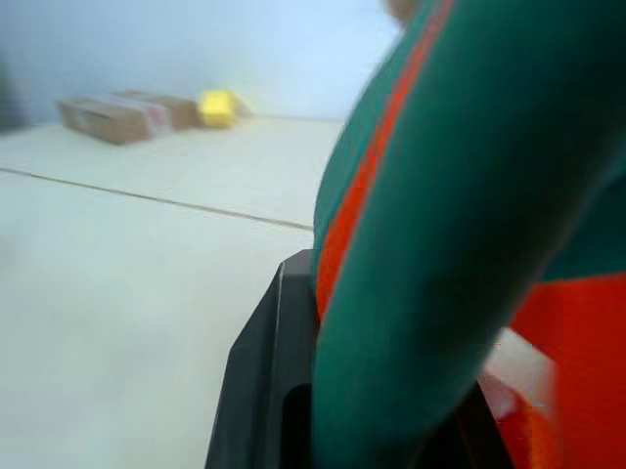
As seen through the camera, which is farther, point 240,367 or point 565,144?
point 240,367

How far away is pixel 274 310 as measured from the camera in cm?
7.0

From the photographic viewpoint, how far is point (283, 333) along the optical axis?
6.4 cm

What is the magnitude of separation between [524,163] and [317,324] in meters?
0.04

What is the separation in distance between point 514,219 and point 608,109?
1.3 centimetres

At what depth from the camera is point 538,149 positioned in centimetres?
3.9

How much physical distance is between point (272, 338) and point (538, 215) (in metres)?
0.04

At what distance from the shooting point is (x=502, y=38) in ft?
0.12

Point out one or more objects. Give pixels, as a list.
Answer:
- teal-and-orange band (440,243)

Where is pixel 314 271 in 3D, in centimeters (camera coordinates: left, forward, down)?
(-0.1, 7.3, 0.7)

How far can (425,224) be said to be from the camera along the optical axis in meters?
0.05

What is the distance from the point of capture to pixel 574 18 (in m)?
0.03

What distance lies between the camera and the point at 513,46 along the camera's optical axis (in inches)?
1.49

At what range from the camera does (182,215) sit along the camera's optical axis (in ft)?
1.18

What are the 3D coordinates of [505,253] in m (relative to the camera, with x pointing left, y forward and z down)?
(-0.023, 0.044, 0.002)

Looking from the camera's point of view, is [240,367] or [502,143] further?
[240,367]
